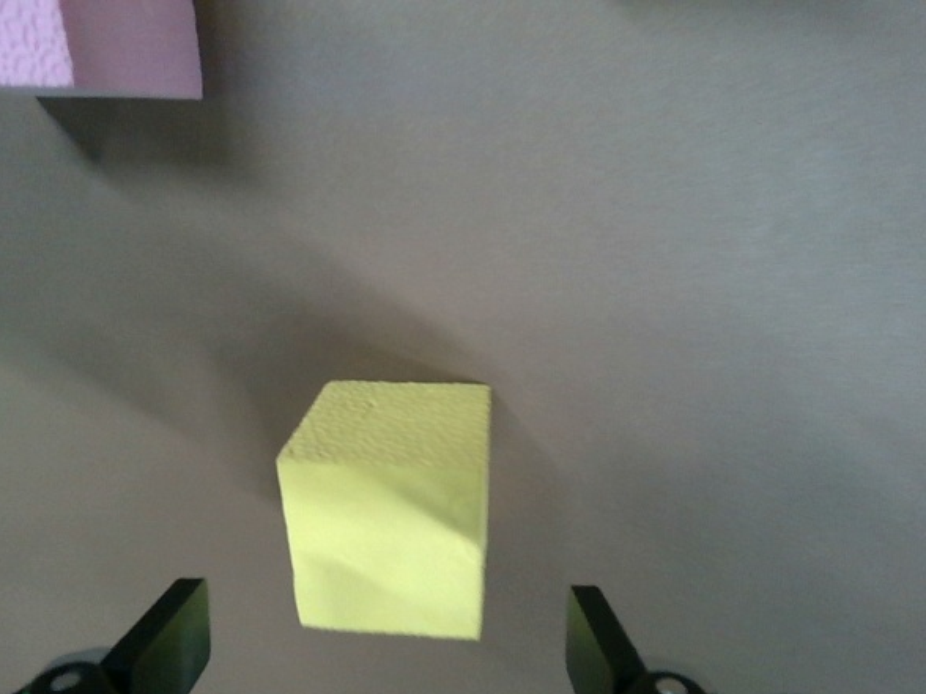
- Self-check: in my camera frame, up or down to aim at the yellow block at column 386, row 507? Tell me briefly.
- Shift up.
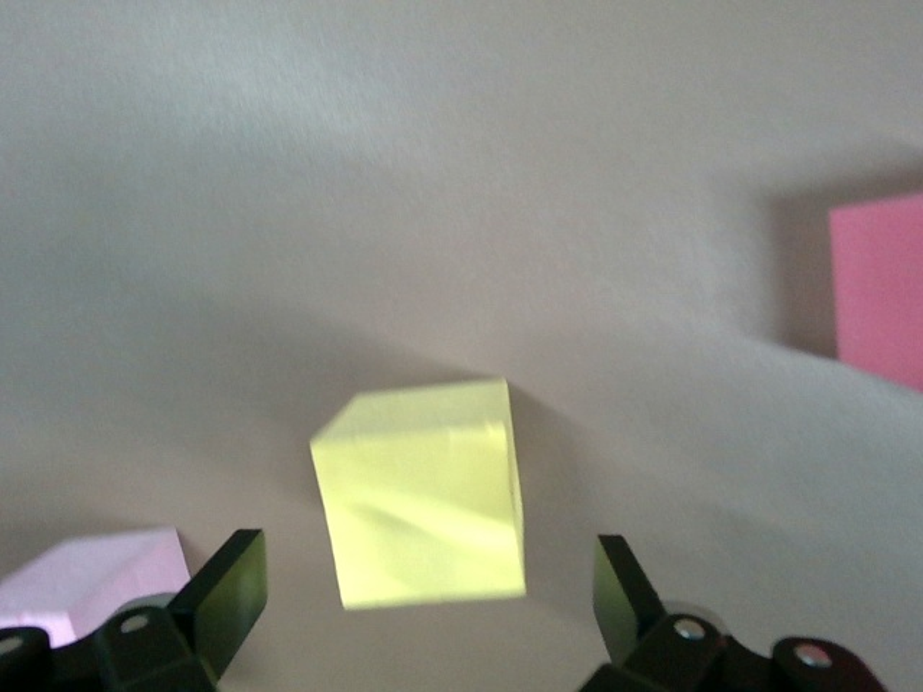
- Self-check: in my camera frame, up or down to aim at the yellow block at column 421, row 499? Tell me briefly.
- Shift up.
